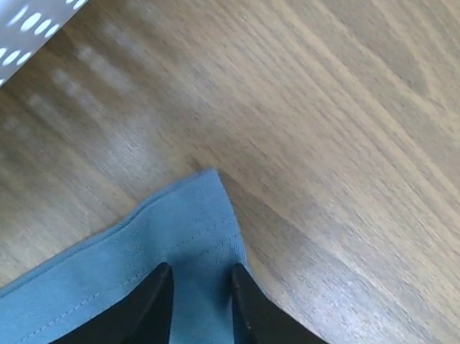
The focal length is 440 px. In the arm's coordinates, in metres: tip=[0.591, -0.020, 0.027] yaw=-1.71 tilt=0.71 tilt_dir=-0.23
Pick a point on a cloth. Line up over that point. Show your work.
Cloth: at (186, 228)
Going straight down, the gripper lands at: (198, 272)
Offset right in the image ≈ -0.004 m
Offset up in the image ≈ 0.016 m
Image right, in the arm's axes = (cos(yaw), sin(yaw)) = (cos(-1.71), sin(-1.71)) = (-0.139, -0.990)
Image up, in the arm's axes = (-sin(yaw), cos(yaw)) = (0.990, -0.139)
Move = offset right × image right + offset up × image up = -0.004 × (-0.139, -0.990) + 0.016 × (0.990, -0.139) = (0.016, 0.002) m
Target = tip + move = (0.591, -0.020) + (0.016, 0.002) = (0.607, -0.018) m
Length of the move = √(0.016² + 0.002²) = 0.016 m
Lined up before the move (within 0.02 m)? 0.016 < 0.02, so yes
